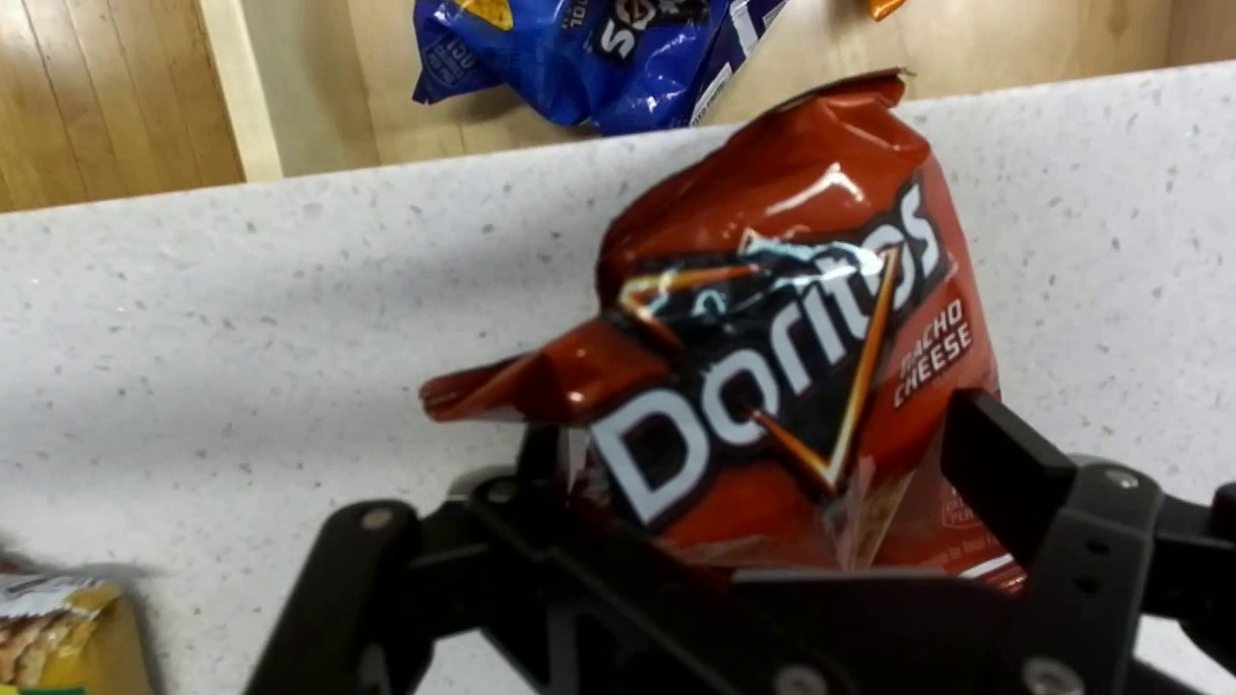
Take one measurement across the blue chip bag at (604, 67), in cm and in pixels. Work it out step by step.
Physical span ≈ 12.1 cm
Endpoints: (422, 67), (737, 67)
Apparent span = 737 − 422 = 315 px
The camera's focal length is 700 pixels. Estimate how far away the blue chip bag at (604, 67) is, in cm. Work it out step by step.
Depth = focal length × physical span ÷ apparent span = 700 × 12.1 ÷ 315 = 26.9 cm
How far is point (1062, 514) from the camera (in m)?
0.10
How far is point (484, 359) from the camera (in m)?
0.18
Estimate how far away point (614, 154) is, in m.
0.17
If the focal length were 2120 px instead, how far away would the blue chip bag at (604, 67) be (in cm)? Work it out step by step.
Depth = focal length × physical span ÷ apparent span = 2120 × 12.1 ÷ 315 = 81.4 cm
